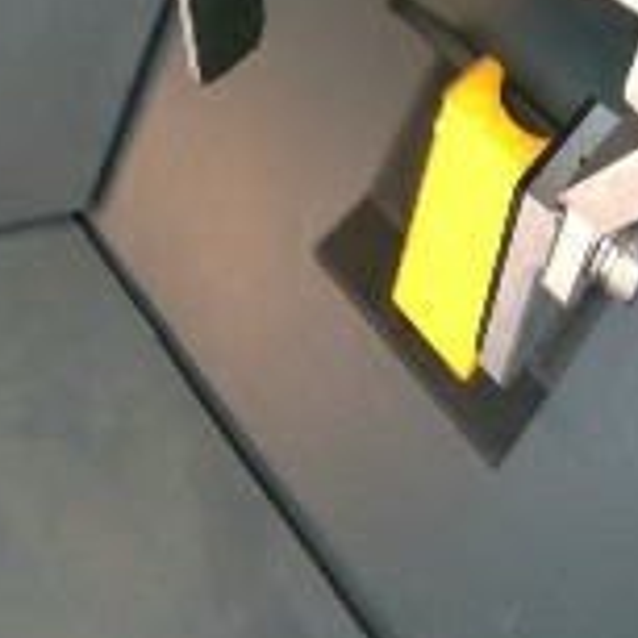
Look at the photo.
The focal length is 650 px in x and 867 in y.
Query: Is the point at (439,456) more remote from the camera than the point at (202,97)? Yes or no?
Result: No.
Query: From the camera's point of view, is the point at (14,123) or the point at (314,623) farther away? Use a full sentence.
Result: As for the point at (314,623) and the point at (14,123), the farther away is the point at (14,123).
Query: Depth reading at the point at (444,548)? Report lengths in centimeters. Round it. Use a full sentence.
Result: The camera is separated from the point at (444,548) by 35 centimeters.
